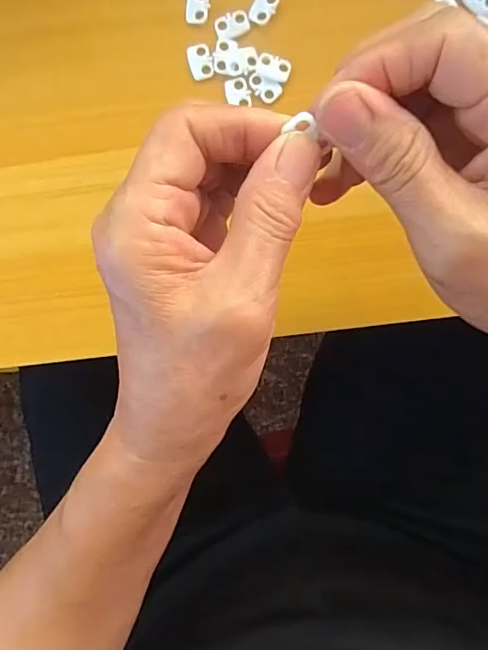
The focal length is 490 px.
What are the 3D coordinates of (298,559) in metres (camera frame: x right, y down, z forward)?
(0.036, 0.157, 0.330)

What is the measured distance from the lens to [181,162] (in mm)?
158

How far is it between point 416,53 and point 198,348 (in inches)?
4.38

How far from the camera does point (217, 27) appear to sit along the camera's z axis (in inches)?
10.41

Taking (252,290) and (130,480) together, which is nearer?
(252,290)

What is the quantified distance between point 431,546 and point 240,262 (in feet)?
1.03

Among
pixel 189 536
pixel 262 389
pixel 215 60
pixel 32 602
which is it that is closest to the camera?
pixel 32 602

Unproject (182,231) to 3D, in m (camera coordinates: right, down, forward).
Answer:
(-0.020, -0.031, 0.161)

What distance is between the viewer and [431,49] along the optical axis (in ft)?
0.47

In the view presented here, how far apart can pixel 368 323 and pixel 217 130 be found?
15.2 centimetres

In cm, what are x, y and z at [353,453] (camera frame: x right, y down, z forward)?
(9.1, 10.8, 41.1)

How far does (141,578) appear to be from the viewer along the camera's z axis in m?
0.25

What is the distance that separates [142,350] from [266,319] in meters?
0.04

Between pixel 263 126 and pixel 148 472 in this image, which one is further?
pixel 148 472

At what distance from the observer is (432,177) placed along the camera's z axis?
0.501 ft

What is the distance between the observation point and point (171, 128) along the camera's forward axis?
0.516 ft

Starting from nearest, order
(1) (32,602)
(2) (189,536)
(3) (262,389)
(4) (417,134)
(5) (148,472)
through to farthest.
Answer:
(4) (417,134) < (5) (148,472) < (1) (32,602) < (2) (189,536) < (3) (262,389)

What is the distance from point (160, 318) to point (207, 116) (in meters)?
0.07

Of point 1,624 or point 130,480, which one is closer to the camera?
point 130,480

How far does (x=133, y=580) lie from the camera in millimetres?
240

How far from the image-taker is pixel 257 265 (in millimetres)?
156

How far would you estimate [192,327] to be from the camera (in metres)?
0.16

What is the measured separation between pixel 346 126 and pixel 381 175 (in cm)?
1.9
